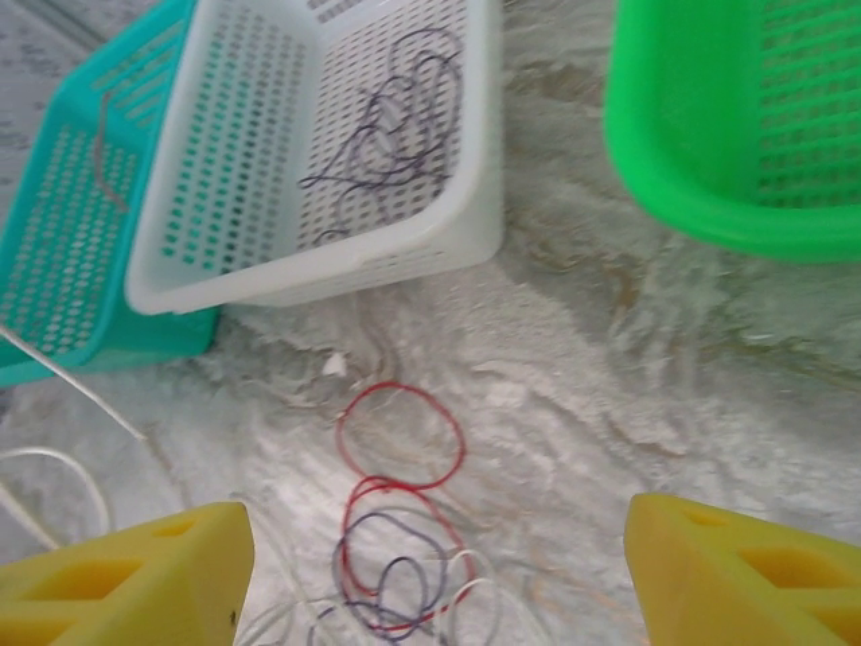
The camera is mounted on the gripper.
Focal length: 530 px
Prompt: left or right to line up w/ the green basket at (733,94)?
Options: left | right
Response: right

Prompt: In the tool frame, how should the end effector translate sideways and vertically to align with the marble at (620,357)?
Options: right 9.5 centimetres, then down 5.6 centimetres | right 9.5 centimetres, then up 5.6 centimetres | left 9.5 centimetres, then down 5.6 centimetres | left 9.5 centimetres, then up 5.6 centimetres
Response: right 9.5 centimetres, then down 5.6 centimetres

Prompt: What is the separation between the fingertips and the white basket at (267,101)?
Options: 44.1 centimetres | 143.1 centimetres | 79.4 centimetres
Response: 44.1 centimetres

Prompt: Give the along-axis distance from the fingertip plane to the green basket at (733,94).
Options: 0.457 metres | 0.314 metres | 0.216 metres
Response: 0.216 metres

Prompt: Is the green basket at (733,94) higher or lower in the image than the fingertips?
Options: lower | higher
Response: higher

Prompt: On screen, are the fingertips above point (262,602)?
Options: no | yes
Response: yes

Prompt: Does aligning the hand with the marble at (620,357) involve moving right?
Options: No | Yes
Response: Yes

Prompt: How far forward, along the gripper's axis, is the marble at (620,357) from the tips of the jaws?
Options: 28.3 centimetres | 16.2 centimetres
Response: 16.2 centimetres

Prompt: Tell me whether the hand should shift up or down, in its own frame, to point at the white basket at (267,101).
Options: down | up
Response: up

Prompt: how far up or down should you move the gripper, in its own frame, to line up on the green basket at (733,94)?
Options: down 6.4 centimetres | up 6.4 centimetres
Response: up 6.4 centimetres

